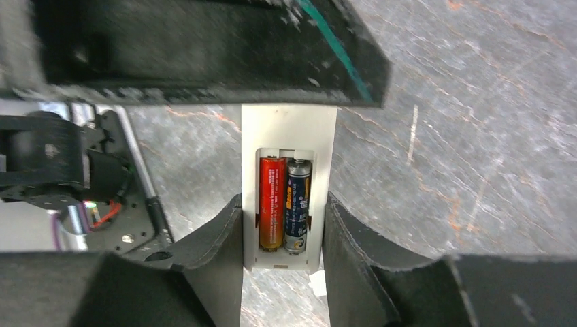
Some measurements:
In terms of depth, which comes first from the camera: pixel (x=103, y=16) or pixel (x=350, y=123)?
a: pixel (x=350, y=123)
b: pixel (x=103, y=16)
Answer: b: pixel (x=103, y=16)
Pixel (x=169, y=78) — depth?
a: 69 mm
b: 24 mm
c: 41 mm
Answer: a: 69 mm
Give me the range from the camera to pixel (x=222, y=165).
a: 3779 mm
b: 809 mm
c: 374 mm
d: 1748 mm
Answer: c: 374 mm
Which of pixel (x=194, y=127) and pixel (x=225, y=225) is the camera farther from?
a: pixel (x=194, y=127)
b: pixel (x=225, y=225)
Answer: a: pixel (x=194, y=127)
